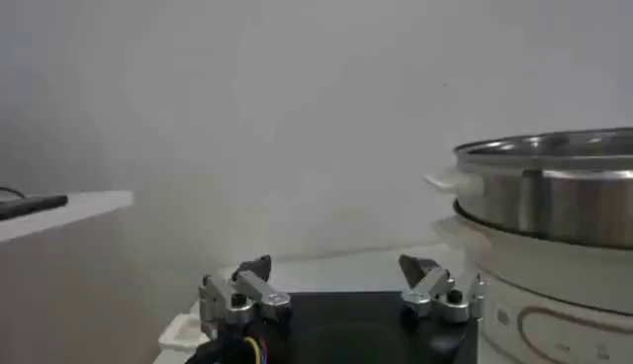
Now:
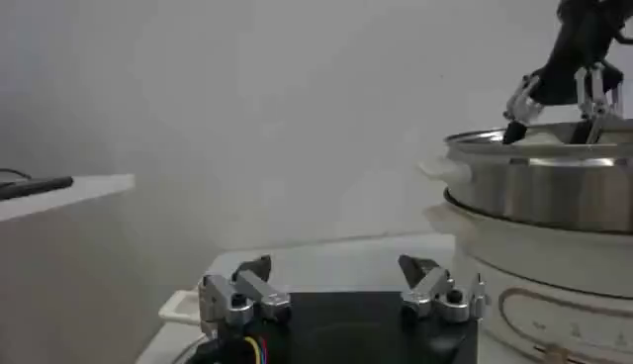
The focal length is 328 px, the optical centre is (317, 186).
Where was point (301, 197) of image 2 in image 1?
[303, 210]
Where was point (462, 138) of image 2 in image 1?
[472, 148]
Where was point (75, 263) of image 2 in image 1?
[73, 282]
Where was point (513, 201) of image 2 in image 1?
[528, 214]
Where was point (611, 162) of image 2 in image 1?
[632, 175]
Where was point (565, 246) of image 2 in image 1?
[586, 262]
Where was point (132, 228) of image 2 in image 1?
[131, 245]
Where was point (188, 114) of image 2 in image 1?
[188, 128]
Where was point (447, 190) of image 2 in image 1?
[457, 202]
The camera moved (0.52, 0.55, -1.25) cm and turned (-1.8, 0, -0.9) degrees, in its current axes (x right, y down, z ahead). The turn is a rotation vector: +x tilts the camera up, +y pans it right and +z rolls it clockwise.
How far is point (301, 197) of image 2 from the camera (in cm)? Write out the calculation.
Same point in image 1: (303, 210)
Lens distortion: small
Corrected for the turn = (303, 210) rotated by (1.8, 0, 0.9) degrees = (303, 199)
Shift in x = 303 - 301 = 2 px, too small to triangulate
Depth by eye ≈ 72.2 cm
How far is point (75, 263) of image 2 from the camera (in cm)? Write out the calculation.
Same point in image 1: (73, 282)
Lens distortion: small
Corrected for the turn = (73, 282) rotated by (1.8, 0, 0.9) degrees = (74, 267)
Shift in y = 267 - 263 = 4 px, too small to triangulate
Depth by eye ≈ 77.0 cm
